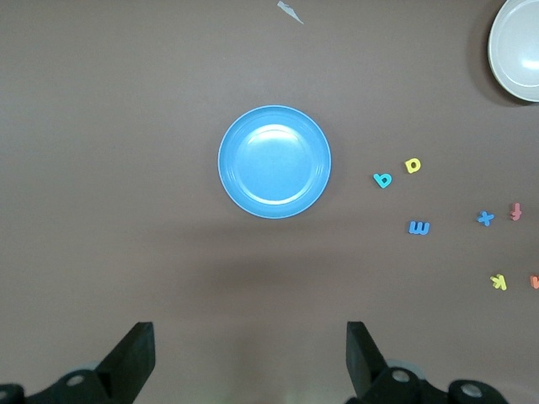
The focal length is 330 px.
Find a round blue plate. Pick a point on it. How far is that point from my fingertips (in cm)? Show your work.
Where the fingertips would meet: at (251, 329), depth ≈ 16.4 cm
Round blue plate: at (274, 159), depth ≈ 58.8 cm
Ahead = object depth - fingertip depth = 58.8 - 16.4 = 42.4 cm
Right of the fingertips ≈ 1.4 cm
Down from the fingertips ≈ -14.5 cm
Straight-line distance = √(ahead² + right² + down²) = √(42.4² + 1.4² + (-14.5)²) = 44.8 cm
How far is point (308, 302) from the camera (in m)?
0.640
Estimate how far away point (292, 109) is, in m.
0.556
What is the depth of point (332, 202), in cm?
60.8
